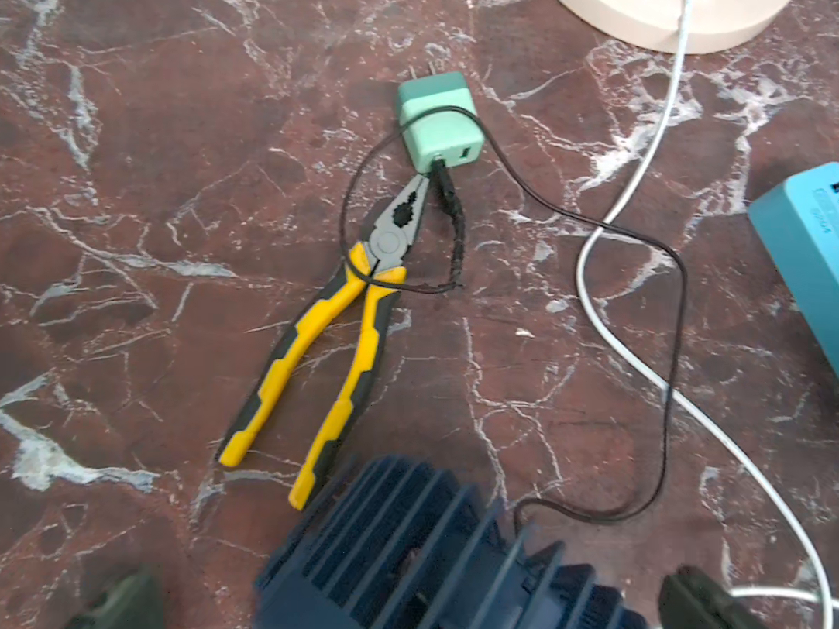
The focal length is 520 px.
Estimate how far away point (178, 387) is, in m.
0.267
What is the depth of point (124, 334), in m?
0.272
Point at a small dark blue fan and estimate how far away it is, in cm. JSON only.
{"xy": [457, 619], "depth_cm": 13.6}
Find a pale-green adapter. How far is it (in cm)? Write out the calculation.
Location: (437, 125)
Edges: (401, 134), (475, 110)
Apparent span = sqrt((475 - 401)^2 + (134 - 110)^2) = 78 px
True span: about 4.4 cm
Distance from the camera = focal length * true span / apparent span = 520 * 4.4 / 78 = 29.3 cm
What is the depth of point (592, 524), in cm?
26.7
